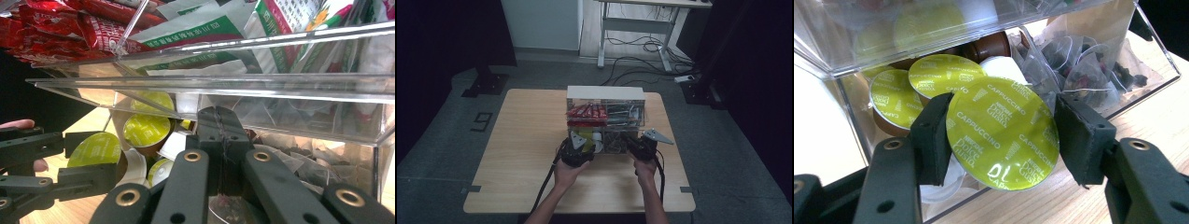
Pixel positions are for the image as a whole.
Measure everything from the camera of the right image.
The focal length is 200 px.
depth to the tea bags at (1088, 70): 174 mm.
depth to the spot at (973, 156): 70 mm.
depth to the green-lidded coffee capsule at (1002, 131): 75 mm.
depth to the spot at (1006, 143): 74 mm.
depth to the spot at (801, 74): 279 mm.
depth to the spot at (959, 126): 73 mm.
